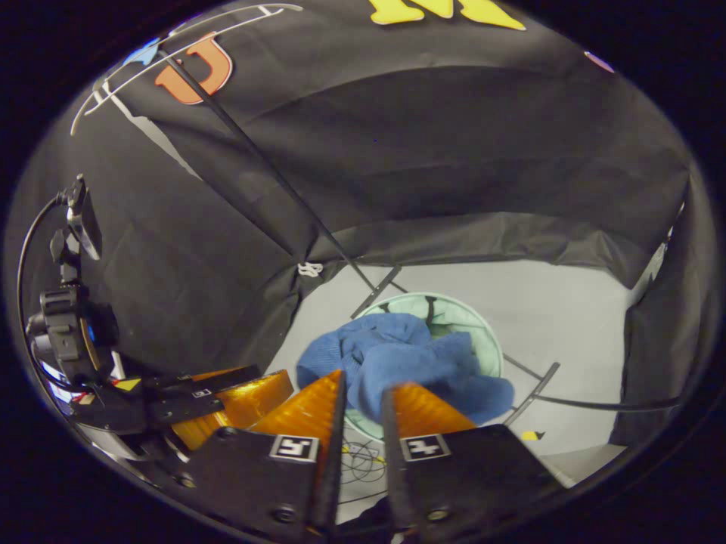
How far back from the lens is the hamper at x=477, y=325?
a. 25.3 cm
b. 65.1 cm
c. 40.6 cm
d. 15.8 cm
c.

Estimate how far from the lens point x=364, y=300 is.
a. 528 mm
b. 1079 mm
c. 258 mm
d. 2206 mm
b.

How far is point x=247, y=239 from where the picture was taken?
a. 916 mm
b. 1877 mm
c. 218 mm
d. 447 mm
a.

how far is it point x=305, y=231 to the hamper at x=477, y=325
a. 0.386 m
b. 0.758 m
b.

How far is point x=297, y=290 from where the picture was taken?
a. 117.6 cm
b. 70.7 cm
a.

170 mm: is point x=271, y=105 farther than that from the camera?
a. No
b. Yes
b.

